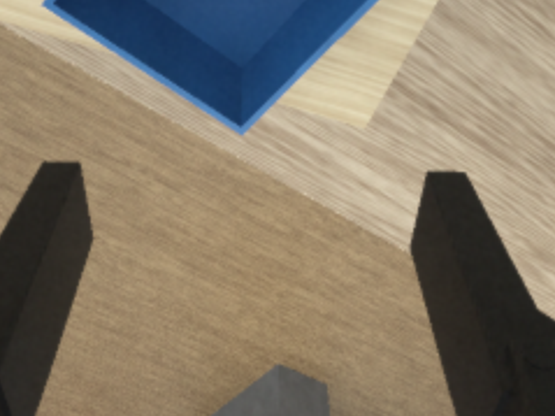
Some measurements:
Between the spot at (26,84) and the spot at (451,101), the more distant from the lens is the spot at (26,84).
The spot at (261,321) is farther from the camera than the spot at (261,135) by 1221 mm.
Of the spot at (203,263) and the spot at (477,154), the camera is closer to the spot at (477,154).
